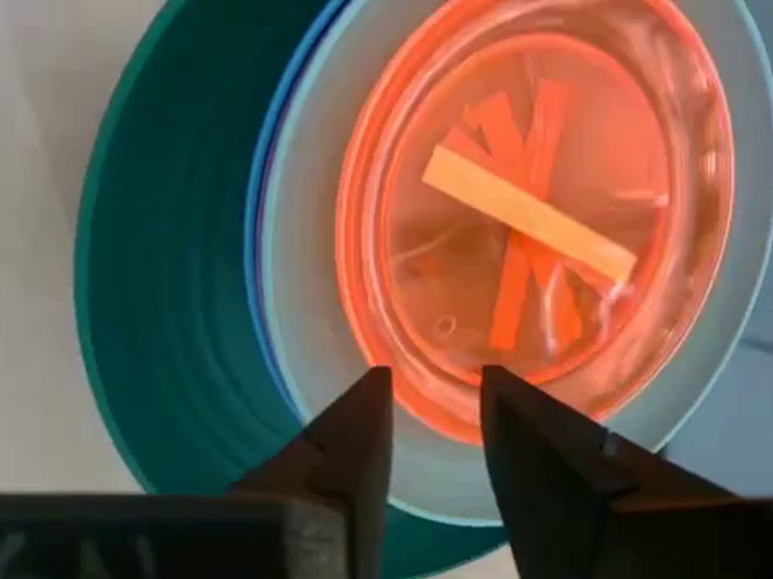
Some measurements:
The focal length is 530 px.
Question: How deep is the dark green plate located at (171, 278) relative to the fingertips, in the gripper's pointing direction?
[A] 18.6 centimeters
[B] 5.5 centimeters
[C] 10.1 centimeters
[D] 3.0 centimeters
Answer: [B]

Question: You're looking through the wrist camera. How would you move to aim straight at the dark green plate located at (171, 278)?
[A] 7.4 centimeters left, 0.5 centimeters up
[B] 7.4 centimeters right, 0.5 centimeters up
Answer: [A]

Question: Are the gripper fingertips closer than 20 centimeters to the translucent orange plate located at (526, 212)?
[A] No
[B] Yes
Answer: [B]

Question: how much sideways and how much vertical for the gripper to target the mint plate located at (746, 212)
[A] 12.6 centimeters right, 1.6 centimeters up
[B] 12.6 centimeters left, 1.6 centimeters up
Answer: [A]

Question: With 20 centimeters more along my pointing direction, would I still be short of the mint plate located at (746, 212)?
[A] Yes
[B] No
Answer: [B]

